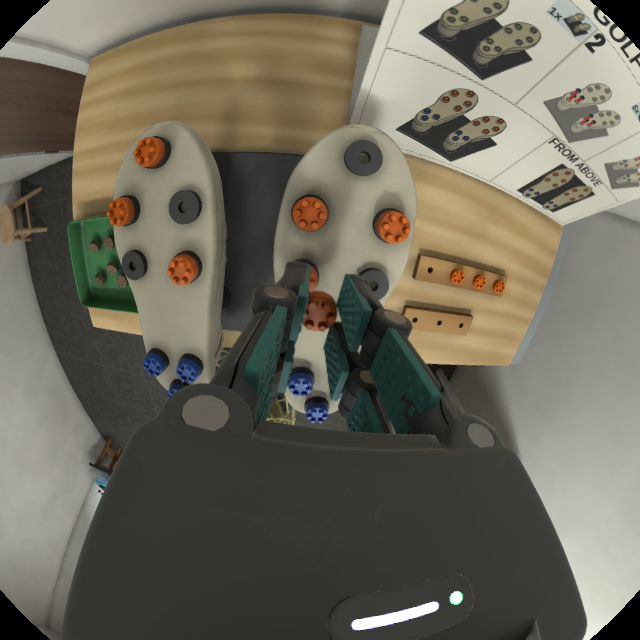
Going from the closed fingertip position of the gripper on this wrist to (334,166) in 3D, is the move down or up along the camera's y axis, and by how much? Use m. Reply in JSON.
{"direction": "up", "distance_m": 0.103}

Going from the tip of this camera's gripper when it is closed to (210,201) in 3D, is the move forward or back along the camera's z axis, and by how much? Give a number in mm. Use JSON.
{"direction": "forward", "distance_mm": 22}

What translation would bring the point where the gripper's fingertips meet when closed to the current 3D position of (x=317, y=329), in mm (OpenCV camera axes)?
(-1, 3, 14)

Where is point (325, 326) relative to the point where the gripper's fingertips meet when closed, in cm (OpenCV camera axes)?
(0.4, 0.1, 1.0)

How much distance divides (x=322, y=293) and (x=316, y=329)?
21 millimetres

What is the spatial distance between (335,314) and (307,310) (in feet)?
0.051

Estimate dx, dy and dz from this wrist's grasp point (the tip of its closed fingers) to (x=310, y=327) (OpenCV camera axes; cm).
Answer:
(-0.4, 0.2, 0.9)

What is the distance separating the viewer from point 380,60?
12.6 centimetres

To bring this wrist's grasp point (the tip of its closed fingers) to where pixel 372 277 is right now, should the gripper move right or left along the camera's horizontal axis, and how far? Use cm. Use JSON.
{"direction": "right", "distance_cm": 3.9}

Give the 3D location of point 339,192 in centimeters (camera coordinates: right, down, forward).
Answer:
(1.3, -8.5, 15.3)

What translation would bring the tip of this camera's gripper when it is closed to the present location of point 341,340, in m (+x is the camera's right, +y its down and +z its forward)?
(0.012, 0.008, 0.000)

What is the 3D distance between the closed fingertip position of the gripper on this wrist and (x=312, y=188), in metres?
0.092

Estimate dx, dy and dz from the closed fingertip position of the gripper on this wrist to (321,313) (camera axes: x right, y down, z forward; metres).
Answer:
(0.002, -0.006, 0.010)

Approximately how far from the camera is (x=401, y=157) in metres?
0.142

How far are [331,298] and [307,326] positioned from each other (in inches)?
0.80

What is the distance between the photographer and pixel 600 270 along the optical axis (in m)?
0.492

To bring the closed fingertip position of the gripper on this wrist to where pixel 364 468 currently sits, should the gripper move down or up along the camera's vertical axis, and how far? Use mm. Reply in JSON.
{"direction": "down", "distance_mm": 20}

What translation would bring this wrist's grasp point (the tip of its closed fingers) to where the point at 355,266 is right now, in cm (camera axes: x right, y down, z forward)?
(2.6, -4.1, 5.0)

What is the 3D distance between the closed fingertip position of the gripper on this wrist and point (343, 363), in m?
0.026

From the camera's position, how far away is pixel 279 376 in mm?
99
